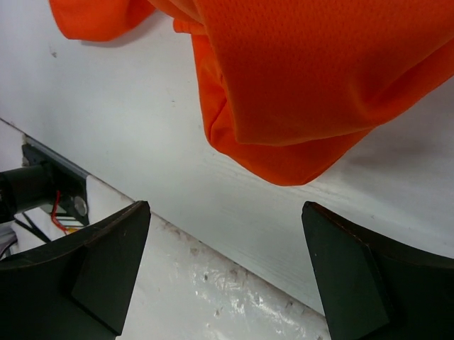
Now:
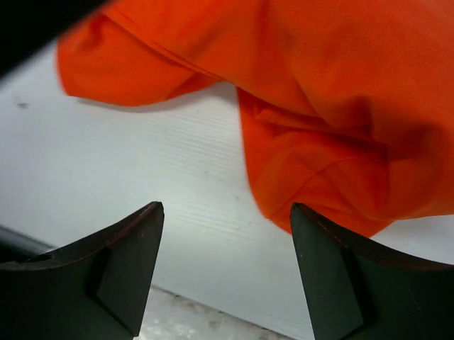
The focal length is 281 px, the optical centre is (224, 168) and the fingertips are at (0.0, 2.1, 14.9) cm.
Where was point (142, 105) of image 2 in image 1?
[115, 38]
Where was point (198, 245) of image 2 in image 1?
[176, 176]
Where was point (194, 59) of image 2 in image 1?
out of view
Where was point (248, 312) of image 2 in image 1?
[220, 244]
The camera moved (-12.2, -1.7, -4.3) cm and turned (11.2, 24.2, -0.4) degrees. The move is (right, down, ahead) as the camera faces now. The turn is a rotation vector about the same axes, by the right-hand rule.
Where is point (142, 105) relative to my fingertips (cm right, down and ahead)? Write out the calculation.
Match in image 1: (115, 38)
Lens distortion: small
With the camera's turn undone = (115, 38) rotated by (-11.2, -24.2, 0.4) degrees = (-41, 71)
Parallax in x = -41 - 142 = -183 px
Pixels from centre = -41 - 224 = -265 px
Depth = (focal length * move right - pixels from centre * move ahead) / parallax = (281 * (-12.2) - (-265) * (-4.3)) / (-183) = (-3428.2 - 1139.5) / (-183) = -4567.7 / (-183) = 25.0 cm
Right of the camera = (x - centre x) * depth / focal length = (142 - 224) * 25.0 / 281 = -7.3 cm
Down from the camera = (y - centre y) * depth / focal length = (105 - 168) * 25.0 / 281 = -5.6 cm
From the fingertips = (right, down, depth) - fingertips = (-7.3, -5.6, 25.0) - (0.0, 2.1, 14.9) = (-7.3, -7.7, 10.1) cm
Between the fingers? no
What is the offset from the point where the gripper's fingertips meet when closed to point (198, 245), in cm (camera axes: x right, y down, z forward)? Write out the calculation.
Match in image 1: (176, 176)
Lens distortion: small
With the camera's turn undone = (176, 176) rotated by (-11.2, -24.2, 0.4) degrees = (31, 239)
Parallax in x = 31 - 198 = -167 px
Pixels from centre = 31 - 224 = -193 px
Depth = (focal length * move right - pixels from centre * move ahead) / parallax = (281 * (-12.2) - (-193) * (-4.3)) / (-167) = (-3428.2 - 829.9) / (-167) = -4258.1 / (-167) = 25.5 cm
Right of the camera = (x - centre x) * depth / focal length = (198 - 224) * 25.5 / 281 = -2.4 cm
Down from the camera = (y - centre y) * depth / focal length = (245 - 168) * 25.5 / 281 = 7.0 cm
From the fingertips = (right, down, depth) - fingertips = (-2.4, 7.0, 25.5) - (0.0, 2.1, 14.9) = (-2.4, 4.9, 10.6) cm
Between the fingers? no
